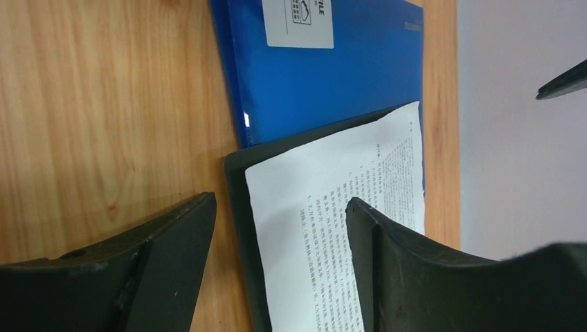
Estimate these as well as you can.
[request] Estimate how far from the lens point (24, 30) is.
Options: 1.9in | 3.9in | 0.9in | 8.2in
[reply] 3.9in
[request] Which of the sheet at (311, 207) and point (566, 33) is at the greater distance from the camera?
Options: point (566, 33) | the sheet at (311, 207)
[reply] point (566, 33)
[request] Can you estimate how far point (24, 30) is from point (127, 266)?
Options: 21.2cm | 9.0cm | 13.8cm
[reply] 9.0cm
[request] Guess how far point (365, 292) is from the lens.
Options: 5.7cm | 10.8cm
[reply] 10.8cm
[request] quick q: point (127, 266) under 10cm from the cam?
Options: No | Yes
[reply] Yes
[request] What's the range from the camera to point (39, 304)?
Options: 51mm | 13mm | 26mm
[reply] 51mm
